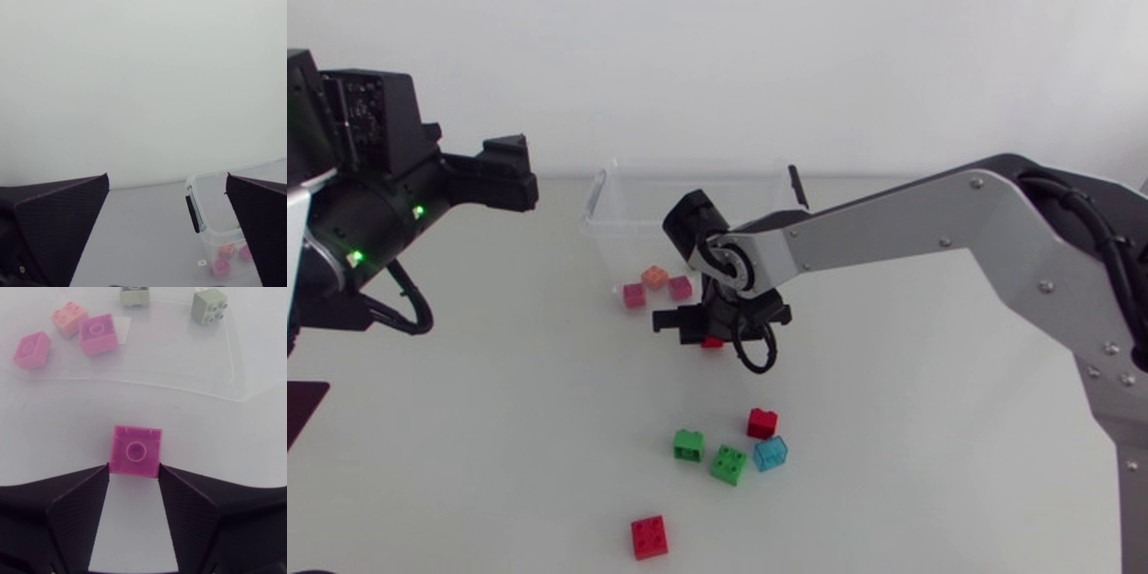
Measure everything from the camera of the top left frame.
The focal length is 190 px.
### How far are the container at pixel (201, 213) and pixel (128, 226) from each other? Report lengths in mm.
about 302 millimetres

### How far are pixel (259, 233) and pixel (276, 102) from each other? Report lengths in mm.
about 734 millimetres

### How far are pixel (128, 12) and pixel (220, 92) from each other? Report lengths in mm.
about 422 millimetres

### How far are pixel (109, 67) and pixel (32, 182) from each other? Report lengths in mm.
about 607 millimetres

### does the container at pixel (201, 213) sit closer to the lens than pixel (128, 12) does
yes

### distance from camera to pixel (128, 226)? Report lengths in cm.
about 50.8 centimetres

